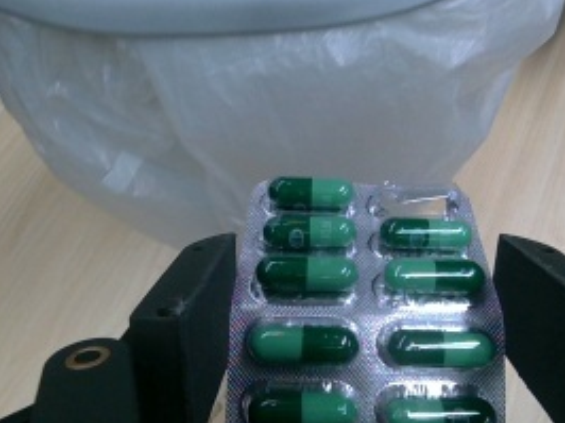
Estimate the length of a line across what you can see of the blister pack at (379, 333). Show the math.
Actual size ≈ 4.9 cm
Endpoints: (230, 333), (502, 333)
Size in pixels = 502 - 230 = 272 px
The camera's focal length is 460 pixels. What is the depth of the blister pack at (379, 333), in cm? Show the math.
Distance from the camera = focal length · actual size / size in pixels = 460 · 4.9 / 272 = 8.3 cm
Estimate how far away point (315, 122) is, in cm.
15.3
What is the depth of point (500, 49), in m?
0.152
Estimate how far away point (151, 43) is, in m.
0.136
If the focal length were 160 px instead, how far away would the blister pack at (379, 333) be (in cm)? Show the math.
Distance from the camera = focal length · actual size / size in pixels = 160 · 4.9 / 272 = 2.9 cm
